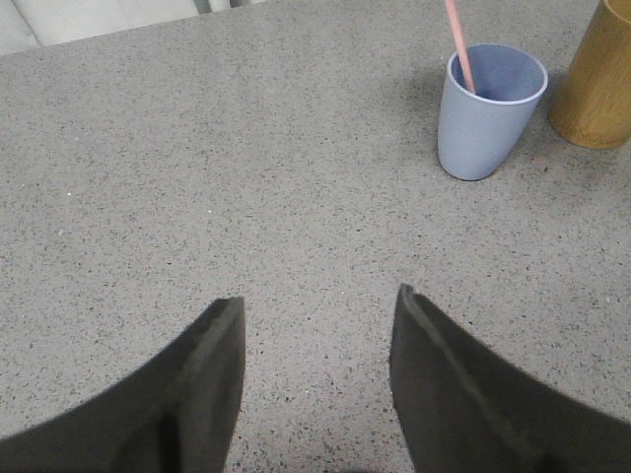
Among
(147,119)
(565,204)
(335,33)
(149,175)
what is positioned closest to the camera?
(565,204)

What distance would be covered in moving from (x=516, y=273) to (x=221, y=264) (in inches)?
9.61

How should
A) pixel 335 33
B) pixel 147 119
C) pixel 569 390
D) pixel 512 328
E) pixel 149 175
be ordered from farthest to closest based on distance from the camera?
pixel 335 33
pixel 147 119
pixel 149 175
pixel 512 328
pixel 569 390

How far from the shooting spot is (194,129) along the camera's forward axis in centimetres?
50.7

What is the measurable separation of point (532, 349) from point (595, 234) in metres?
0.130

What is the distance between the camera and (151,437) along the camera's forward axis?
6.8cm

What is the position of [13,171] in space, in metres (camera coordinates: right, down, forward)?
(-0.296, -0.042, 0.476)

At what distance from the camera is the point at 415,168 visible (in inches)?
18.44

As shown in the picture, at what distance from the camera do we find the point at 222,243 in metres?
0.421

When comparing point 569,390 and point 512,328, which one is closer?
point 569,390

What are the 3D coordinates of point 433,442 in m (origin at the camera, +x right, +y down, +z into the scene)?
(0.022, 0.043, 0.093)

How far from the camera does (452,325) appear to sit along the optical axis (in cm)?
9.9

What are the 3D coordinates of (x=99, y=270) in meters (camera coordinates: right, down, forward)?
(-0.182, 0.047, 0.408)

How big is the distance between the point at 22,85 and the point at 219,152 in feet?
0.856

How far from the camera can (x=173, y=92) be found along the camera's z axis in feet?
1.788

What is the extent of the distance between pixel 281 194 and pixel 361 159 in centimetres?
8.9

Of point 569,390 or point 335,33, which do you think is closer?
point 569,390

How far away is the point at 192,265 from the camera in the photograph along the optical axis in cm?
40.8

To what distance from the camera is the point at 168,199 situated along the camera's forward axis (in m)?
0.452

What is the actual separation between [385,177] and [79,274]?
283 millimetres

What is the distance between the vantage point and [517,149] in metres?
0.481

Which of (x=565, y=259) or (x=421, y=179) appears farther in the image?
(x=421, y=179)

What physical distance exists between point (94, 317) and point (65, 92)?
29.4 cm
